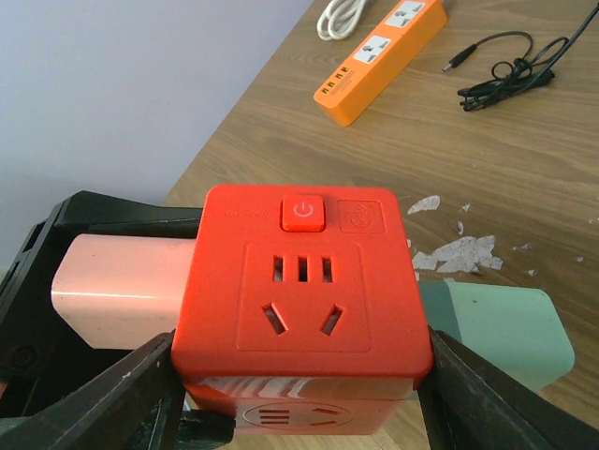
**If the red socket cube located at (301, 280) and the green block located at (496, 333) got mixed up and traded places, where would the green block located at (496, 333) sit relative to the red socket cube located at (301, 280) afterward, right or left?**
Left

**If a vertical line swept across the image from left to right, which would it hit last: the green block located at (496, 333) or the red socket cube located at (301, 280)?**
The green block

